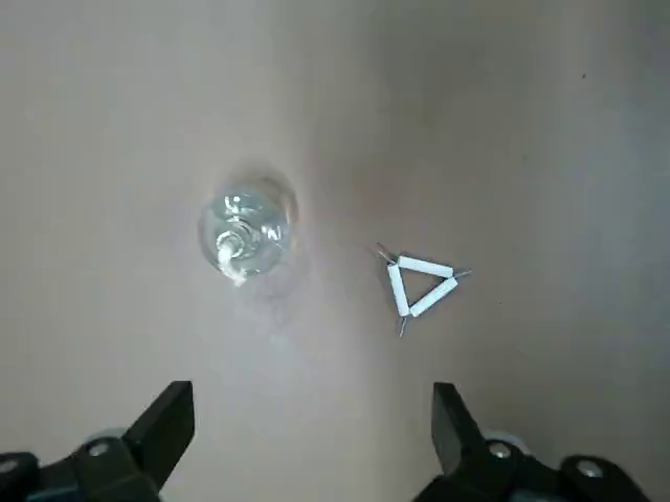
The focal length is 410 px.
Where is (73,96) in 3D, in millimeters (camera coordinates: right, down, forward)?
(-240, -146, 367)

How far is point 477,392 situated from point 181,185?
1.239ft

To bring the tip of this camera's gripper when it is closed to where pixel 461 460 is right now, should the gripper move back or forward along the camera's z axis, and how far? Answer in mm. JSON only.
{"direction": "back", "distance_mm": 55}

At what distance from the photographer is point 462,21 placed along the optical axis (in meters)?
0.360

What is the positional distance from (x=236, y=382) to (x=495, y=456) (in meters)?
0.381

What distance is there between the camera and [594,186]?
1.301ft

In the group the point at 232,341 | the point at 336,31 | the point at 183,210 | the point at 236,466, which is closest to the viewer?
the point at 336,31

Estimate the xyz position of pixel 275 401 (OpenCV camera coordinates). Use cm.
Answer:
(-6.6, 15.7, 44.1)

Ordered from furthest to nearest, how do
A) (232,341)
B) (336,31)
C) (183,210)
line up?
(232,341)
(183,210)
(336,31)

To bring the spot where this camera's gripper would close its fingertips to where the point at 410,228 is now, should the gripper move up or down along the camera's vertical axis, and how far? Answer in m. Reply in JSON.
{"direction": "up", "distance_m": 0.079}

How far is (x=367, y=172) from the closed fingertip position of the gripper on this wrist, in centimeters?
27.0

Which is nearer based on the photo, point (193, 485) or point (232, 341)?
point (232, 341)

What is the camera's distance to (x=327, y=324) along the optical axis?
1.385 ft

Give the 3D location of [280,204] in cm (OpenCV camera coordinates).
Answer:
(-5.5, -5.1, 39.4)

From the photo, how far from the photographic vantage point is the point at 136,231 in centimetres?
39.6

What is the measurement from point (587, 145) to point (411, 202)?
177mm

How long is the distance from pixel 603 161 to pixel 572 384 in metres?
0.240

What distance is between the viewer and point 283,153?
383mm

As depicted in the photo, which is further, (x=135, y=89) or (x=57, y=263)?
(x=57, y=263)

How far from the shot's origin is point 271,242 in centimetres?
36.4

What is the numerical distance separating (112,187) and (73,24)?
0.469 ft

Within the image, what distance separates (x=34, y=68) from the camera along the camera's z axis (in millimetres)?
361

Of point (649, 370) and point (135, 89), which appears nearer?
point (135, 89)

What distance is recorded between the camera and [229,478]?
18.16 inches

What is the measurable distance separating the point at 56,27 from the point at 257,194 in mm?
224

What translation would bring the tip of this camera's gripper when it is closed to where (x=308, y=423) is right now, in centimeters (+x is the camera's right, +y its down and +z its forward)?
(-2.3, 13.3, 29.2)

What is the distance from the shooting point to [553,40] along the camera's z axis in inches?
14.40
